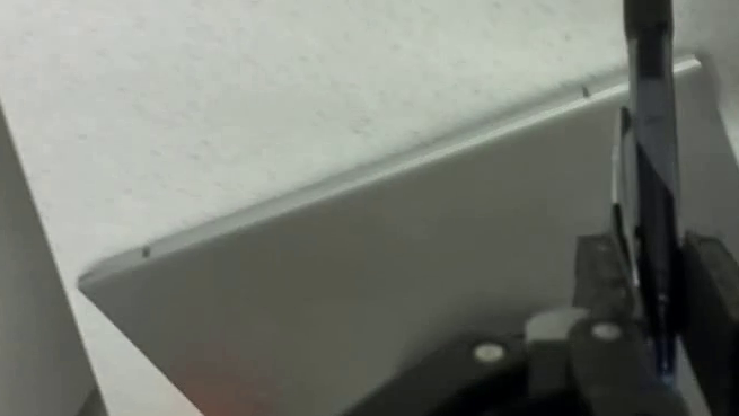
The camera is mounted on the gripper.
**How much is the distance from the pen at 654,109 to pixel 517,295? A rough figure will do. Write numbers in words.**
Two hundred eighty-four millimetres

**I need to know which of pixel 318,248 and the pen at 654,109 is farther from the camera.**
Pixel 318,248

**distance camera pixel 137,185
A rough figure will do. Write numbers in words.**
Four hundred sixty-three millimetres

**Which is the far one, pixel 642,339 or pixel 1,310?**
Pixel 1,310

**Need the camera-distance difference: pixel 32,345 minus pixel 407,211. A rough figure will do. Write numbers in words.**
Two hundred seventy-nine millimetres

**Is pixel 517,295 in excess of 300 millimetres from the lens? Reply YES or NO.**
YES

